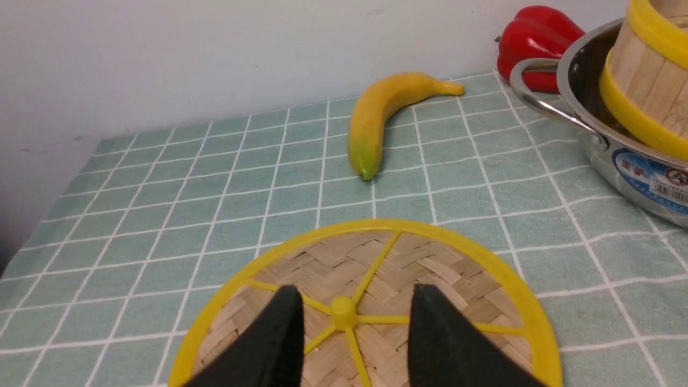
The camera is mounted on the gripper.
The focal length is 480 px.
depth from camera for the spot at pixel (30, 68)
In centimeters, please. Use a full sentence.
The distance between the lens and the spot at pixel (30, 68) is 58.0 cm.
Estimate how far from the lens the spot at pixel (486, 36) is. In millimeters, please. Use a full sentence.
In this image, the depth of the spot at pixel (486, 36) is roughly 542 mm.
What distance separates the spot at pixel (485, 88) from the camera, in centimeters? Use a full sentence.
The distance between the lens and the spot at pixel (485, 88) is 53.7 cm.
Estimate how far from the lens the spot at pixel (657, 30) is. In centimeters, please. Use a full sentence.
In this image, the depth of the spot at pixel (657, 30) is roughly 28.1 cm.
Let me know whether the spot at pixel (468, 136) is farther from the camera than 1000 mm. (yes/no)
no
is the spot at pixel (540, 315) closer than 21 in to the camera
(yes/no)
yes
